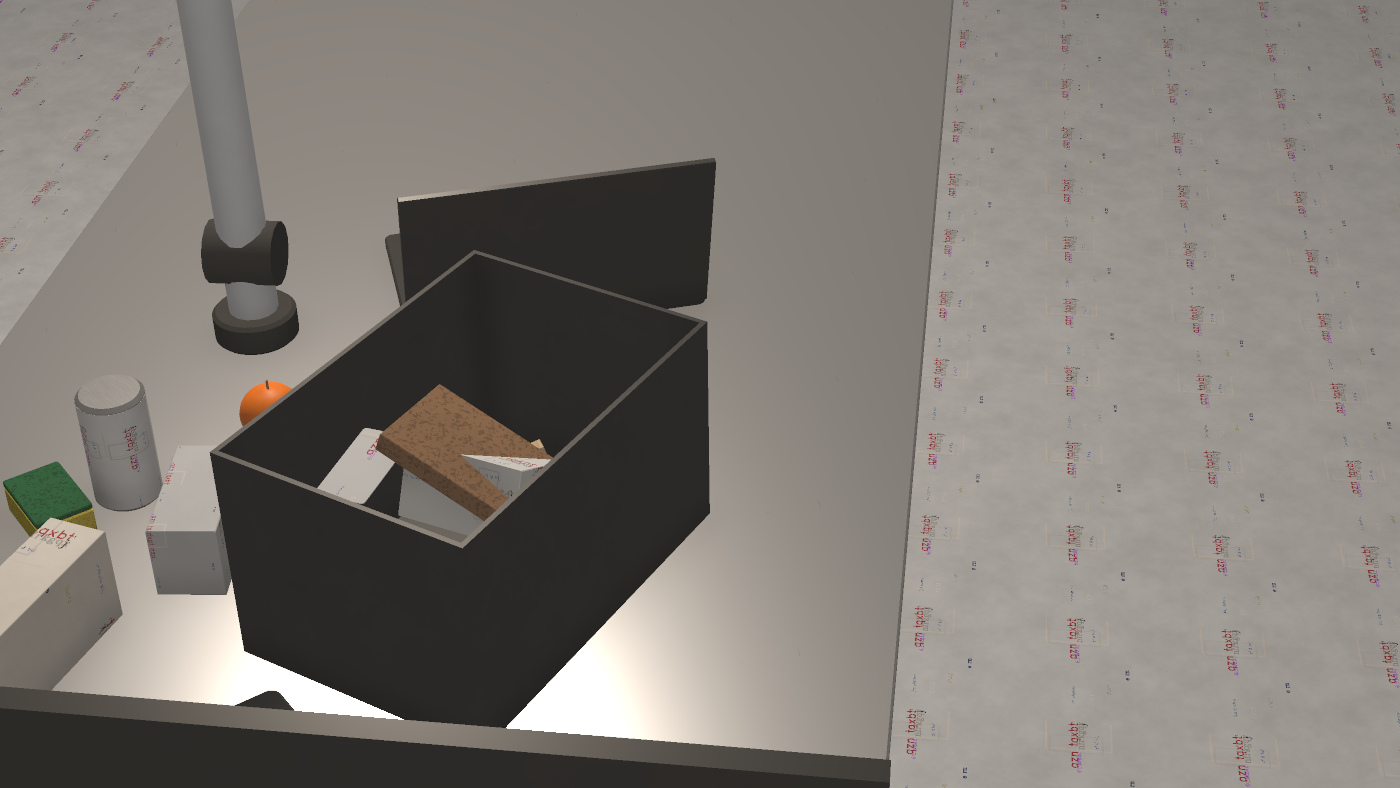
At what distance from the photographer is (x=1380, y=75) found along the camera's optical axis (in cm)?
442.6

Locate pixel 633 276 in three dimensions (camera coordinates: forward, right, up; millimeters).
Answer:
(2352, -72, 127)

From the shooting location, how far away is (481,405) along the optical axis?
2169 mm

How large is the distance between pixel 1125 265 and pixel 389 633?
2.29 metres

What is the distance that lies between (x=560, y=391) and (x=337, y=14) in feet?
3.76

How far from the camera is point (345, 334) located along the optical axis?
7.777ft

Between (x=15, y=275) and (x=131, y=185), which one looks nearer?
(x=131, y=185)

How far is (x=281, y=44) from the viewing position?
2978mm

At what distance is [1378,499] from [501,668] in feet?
6.12

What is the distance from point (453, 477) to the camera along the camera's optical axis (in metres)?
1.87

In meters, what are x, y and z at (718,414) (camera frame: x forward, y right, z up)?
(2.236, 0.019, -0.021)

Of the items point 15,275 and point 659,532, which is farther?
point 15,275

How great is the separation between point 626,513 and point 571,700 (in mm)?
175

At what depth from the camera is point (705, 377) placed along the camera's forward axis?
2.00m

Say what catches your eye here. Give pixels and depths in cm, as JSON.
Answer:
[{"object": "can", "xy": [119, 442], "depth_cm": 206.3}, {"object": "card", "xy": [358, 469], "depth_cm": 190.3}]

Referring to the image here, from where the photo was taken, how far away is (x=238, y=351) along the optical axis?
233.4 centimetres

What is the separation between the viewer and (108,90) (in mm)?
4445

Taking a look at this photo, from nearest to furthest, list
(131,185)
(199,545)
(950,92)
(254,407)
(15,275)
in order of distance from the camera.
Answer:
1. (199,545)
2. (254,407)
3. (131,185)
4. (15,275)
5. (950,92)
